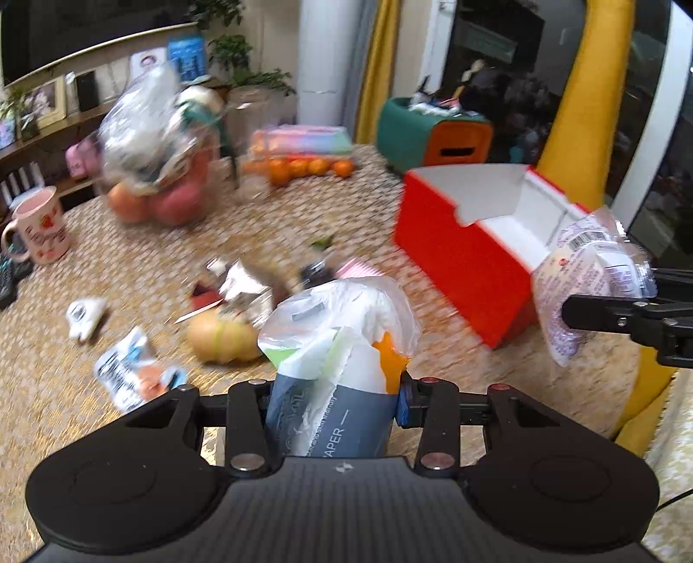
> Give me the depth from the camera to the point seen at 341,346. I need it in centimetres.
10.1 cm
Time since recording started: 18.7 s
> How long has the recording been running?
The recording has been running for 18.7 s.
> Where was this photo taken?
It was taken indoors, in a room with a large table.
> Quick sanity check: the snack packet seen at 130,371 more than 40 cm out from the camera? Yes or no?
no
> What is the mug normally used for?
drinking hot drinks
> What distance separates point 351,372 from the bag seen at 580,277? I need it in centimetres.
12.5 cm
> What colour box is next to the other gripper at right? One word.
Red
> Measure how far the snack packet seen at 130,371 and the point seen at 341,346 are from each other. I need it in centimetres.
24.6 cm
